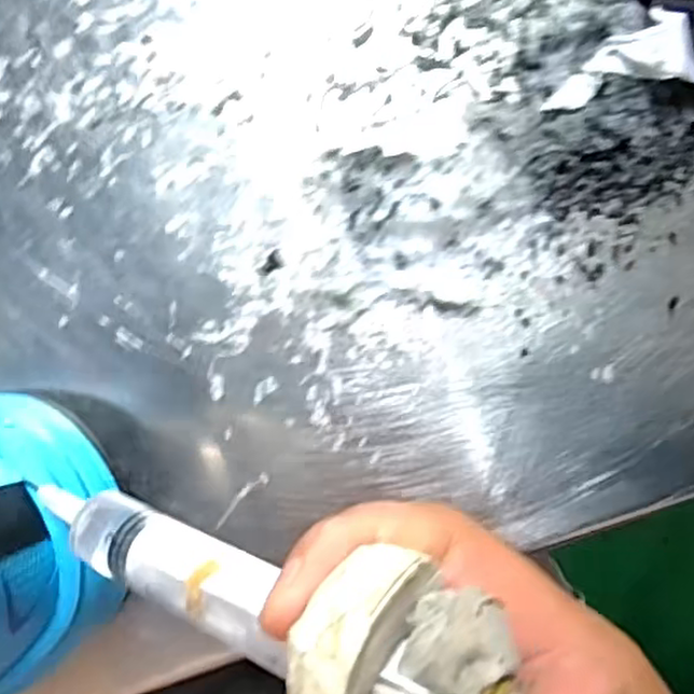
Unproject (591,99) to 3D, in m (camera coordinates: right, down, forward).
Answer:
(0.065, -0.065, 0.210)

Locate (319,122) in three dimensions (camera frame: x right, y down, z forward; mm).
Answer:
(-9, -62, 215)

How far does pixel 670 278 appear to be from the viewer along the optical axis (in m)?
0.22

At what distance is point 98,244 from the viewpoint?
21.5cm

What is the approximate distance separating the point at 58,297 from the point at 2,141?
0.05 m

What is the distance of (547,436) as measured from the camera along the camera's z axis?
0.22 m

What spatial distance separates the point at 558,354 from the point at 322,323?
0.07 m

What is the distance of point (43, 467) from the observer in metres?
0.18

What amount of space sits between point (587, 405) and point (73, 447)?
14.7cm

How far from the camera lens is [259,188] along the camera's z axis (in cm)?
21.6

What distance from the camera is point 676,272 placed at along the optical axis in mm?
220

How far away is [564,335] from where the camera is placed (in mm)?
220

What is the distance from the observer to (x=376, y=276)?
21.4 cm

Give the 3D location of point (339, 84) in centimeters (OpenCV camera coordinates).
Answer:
(-0.3, -7.3, 21.4)

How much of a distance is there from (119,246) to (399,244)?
8.2 cm

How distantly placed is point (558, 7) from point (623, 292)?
80 millimetres

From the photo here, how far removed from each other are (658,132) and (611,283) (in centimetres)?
4.2

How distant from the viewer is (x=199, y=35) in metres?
0.21
